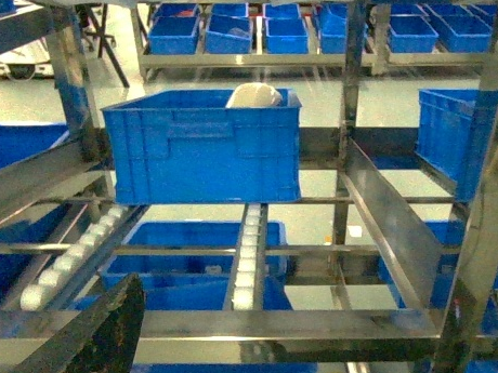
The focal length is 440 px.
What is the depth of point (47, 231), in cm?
98.3
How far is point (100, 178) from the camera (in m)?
1.112
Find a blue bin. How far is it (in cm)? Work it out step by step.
Position in the image: (184, 148)
Opposite edges: (112, 147), (298, 145)
Size in pixels = √((298 - 112)² + (147 - 145)²) = 186 px
True size ≈ 30.0 cm
Distance from the camera = focal length · true size / size in pixels = 440 · 30.0 / 186 = 71.0 cm
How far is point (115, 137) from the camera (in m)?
0.699
